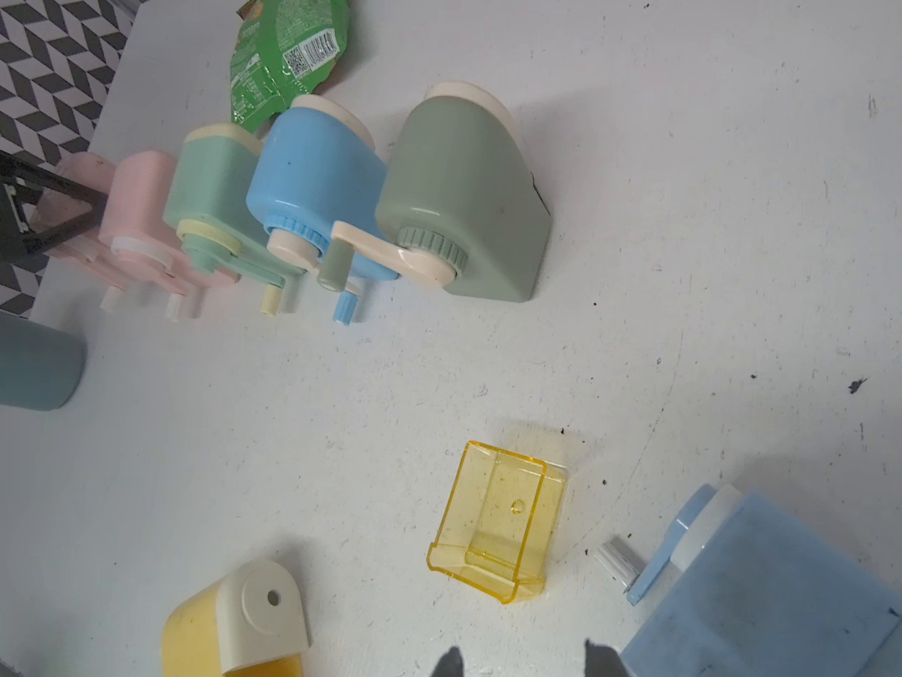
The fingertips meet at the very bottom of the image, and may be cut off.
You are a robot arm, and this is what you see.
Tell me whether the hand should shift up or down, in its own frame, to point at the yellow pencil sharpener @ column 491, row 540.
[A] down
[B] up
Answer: A
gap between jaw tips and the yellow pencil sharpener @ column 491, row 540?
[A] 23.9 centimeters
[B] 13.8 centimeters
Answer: B
